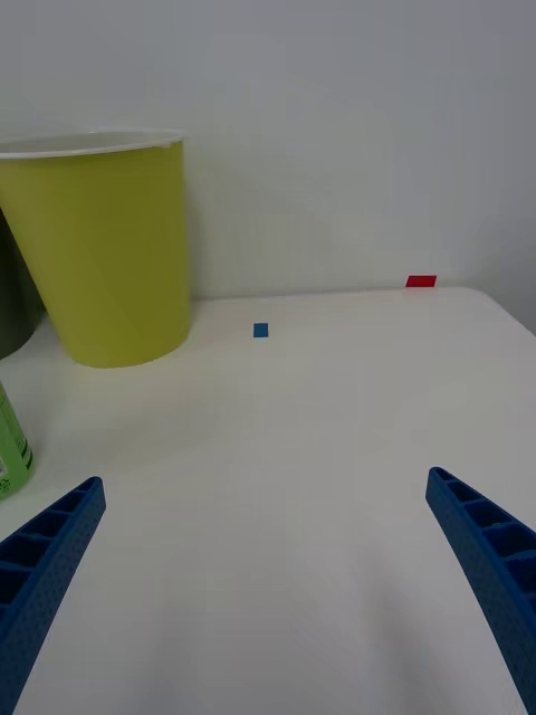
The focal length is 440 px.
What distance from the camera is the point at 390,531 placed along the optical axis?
1.012 feet

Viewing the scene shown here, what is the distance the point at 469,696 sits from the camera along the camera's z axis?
0.733ft

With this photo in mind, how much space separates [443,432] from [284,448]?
14.5cm

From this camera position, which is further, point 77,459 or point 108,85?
point 108,85

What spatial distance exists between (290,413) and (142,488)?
0.153 meters

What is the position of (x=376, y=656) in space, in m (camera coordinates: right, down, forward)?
(0.063, 0.164, 0.240)

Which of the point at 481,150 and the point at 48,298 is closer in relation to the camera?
the point at 48,298

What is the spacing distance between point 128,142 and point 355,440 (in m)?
0.441

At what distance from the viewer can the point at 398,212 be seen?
599mm

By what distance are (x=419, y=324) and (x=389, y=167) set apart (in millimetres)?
208

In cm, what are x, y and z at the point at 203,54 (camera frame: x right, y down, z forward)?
(-6.7, -34.4, 48.6)

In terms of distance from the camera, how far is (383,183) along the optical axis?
0.576 metres

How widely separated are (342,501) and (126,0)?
0.542 meters

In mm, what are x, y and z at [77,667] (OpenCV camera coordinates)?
(-103, 170, 241)

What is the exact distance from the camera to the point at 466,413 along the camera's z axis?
0.415m

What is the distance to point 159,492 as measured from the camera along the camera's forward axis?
34.6cm

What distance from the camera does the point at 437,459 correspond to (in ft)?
1.198

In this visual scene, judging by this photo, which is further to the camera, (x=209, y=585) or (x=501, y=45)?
(x=501, y=45)

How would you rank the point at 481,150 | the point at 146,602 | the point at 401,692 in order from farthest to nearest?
the point at 481,150 > the point at 146,602 > the point at 401,692

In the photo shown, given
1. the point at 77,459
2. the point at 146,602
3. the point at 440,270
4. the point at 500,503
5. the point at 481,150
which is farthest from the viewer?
the point at 440,270

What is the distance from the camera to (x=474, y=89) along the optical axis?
1.701 ft

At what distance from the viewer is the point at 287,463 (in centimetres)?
36.8

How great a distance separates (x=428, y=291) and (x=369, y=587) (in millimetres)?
490
